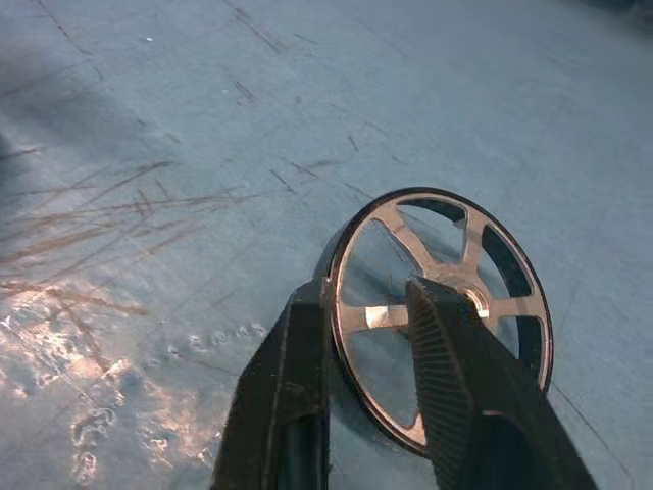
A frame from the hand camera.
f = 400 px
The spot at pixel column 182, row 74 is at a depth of 20 centimeters.
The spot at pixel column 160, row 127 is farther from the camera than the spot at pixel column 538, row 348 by 4 centimeters.
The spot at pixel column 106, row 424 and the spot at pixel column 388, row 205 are 11 centimeters apart.
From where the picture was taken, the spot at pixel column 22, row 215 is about 14 centimeters away.
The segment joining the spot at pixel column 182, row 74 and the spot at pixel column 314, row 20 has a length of 10 centimeters.
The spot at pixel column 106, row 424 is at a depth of 11 centimeters.
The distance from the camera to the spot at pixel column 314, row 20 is 25 centimeters.
